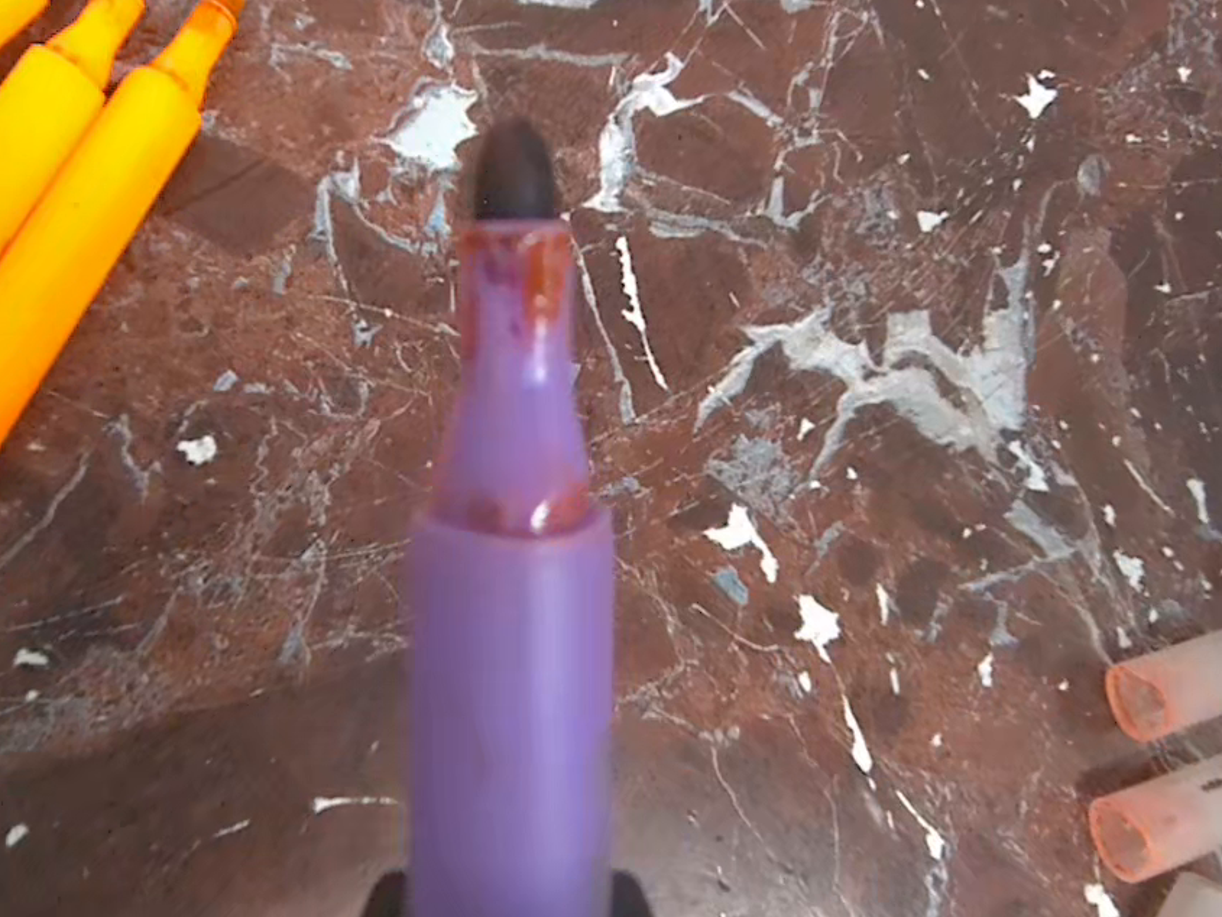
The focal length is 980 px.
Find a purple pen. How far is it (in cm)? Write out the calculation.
Position in the image: (514, 535)
Endpoints: (408, 685), (612, 685)
Size in the image = 612 − 408 = 204 px
Real size ≈ 1.4 cm
Distance from the camera = focal length × real size ÷ size in the image = 980 × 1.4 ÷ 204 = 6.7 cm
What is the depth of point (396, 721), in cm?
17.6
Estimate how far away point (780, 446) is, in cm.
20.8
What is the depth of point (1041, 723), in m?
0.209
